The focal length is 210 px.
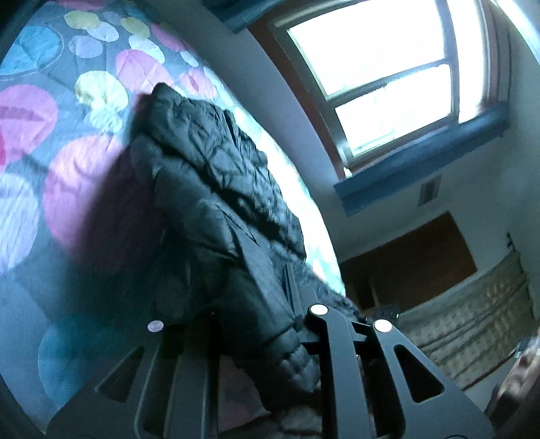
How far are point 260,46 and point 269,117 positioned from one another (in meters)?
0.343

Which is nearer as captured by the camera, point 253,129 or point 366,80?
point 253,129

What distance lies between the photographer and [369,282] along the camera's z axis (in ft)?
6.939

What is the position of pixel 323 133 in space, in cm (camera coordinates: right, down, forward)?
(28.2, -45.5, 100.9)

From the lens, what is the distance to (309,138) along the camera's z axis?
1.021 meters

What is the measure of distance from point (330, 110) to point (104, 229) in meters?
1.120

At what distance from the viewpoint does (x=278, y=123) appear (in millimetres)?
910

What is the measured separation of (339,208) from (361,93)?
89.6 centimetres

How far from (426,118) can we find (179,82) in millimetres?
1571

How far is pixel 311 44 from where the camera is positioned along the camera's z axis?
70.3 cm

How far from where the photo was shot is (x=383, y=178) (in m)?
1.226

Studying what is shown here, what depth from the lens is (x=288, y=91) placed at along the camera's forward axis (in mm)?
791

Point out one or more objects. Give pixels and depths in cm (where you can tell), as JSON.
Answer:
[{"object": "blue rolled blind", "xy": [421, 161], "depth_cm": 112.6}, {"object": "bright window", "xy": [388, 67]}, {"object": "bedspread", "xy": [29, 209]}, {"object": "black quilted jacket", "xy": [210, 175], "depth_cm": 27.2}]

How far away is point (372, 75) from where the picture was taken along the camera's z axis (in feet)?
2.713

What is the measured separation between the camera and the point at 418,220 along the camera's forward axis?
2.044 meters

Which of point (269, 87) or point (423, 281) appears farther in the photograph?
point (423, 281)

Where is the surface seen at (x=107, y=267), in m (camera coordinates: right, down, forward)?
(-0.136, 0.040, 0.133)

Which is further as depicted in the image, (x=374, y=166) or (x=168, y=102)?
(x=374, y=166)
